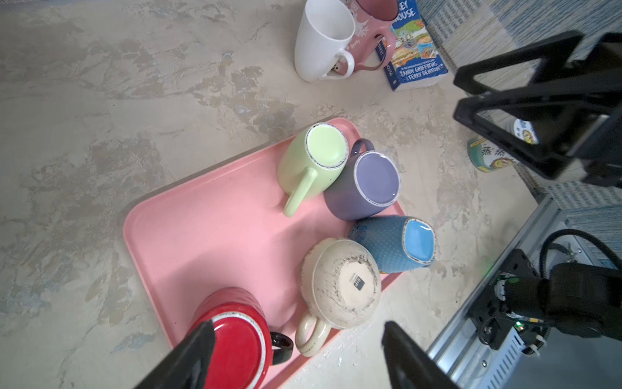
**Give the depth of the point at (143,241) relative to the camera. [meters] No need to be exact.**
It's 0.27 meters away.

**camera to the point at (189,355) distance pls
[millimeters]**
That's 75 millimeters.

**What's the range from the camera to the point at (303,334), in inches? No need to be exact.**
11 inches or so.

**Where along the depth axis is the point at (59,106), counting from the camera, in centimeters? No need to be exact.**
Approximately 28 centimeters.

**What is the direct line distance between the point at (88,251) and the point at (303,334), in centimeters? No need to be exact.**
I'd say 27 centimeters.

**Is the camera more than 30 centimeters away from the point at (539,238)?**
Yes.

